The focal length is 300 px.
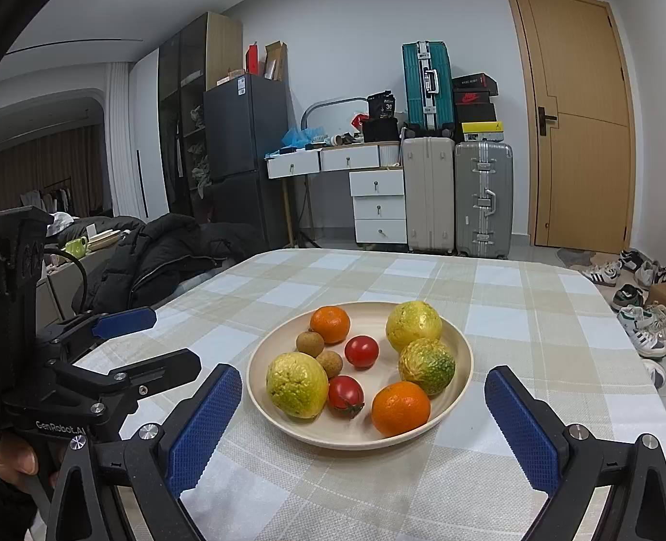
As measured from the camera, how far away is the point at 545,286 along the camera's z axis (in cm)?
37.5

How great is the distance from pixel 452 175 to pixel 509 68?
105.4 cm

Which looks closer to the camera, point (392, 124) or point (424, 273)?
point (424, 273)

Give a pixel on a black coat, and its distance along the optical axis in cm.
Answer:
(166, 253), 77.4 cm

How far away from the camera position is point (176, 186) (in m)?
2.73

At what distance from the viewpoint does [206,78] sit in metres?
2.04

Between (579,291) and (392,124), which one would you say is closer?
(579,291)

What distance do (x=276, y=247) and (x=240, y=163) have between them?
2.473 feet

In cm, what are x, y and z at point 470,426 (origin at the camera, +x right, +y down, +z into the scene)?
(10.3, 11.9, 18.6)

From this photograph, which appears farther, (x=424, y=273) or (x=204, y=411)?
(x=424, y=273)

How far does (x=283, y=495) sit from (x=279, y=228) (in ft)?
7.72

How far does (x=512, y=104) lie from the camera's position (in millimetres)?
1596

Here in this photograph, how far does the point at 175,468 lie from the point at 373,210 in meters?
1.96

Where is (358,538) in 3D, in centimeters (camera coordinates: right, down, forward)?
(1.0, 15.4, 11.9)

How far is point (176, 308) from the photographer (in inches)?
18.23

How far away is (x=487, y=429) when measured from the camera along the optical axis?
17.9cm

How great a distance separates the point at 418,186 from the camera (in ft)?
5.66

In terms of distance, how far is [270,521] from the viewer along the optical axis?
0.13 metres

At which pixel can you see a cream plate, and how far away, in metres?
(463, 364), 0.231 metres

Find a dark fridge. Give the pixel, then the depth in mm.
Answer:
(243,156), 2142 mm
